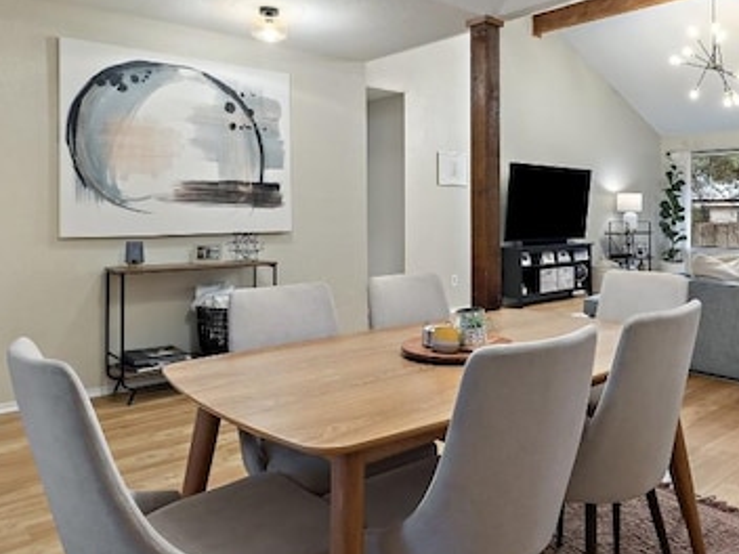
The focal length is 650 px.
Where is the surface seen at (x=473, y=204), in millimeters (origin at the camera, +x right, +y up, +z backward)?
(708, 491, -4294)

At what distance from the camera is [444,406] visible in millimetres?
1495

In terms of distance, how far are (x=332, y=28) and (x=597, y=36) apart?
4855mm

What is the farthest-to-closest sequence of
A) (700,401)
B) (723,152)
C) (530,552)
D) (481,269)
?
1. (723,152)
2. (481,269)
3. (700,401)
4. (530,552)

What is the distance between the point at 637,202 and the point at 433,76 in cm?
368

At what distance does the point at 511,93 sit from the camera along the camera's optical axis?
7.31 m

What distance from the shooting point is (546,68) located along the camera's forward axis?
7.68 meters

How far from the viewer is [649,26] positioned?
23.1 ft

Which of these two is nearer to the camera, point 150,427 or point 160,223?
point 150,427

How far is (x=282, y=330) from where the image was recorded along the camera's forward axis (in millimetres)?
2466

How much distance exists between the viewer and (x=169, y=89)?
4230 mm

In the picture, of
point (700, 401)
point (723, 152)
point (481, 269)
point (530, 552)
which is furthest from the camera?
point (723, 152)

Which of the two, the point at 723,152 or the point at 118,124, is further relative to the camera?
the point at 723,152

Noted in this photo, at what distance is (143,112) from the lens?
416cm

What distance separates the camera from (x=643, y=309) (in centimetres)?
248

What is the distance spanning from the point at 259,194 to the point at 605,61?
18.5 ft

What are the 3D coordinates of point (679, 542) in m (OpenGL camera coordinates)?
(1.04, -0.89, -2.14)

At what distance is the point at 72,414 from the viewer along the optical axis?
3.78 feet

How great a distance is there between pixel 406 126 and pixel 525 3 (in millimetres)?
2710

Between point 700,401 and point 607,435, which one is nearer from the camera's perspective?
point 607,435

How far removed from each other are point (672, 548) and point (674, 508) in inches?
12.0

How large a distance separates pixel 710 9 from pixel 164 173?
5.85 metres

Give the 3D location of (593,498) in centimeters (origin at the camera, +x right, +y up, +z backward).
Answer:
(57, -56, -164)
